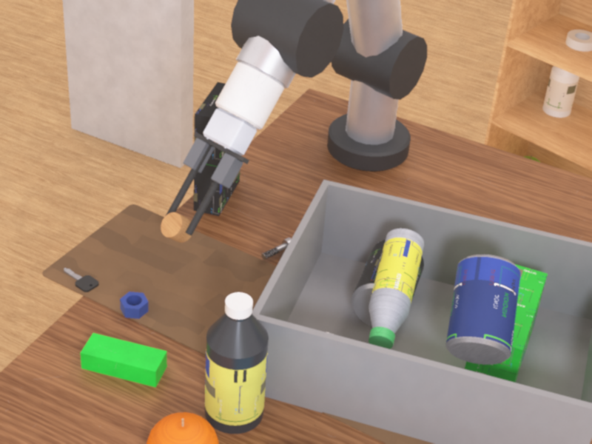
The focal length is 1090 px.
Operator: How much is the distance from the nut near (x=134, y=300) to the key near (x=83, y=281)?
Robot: 8 centimeters
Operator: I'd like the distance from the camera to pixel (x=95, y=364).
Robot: 132 centimeters
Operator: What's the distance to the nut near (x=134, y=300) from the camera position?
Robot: 143 centimeters
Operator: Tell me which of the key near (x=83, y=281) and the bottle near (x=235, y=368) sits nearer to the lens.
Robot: the bottle
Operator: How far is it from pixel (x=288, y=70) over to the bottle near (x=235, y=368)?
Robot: 42 centimeters
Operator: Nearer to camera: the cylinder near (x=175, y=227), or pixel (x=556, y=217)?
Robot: the cylinder near (x=175, y=227)
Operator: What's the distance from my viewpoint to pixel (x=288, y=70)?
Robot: 141 centimeters
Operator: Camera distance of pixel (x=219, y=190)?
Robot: 157 centimeters
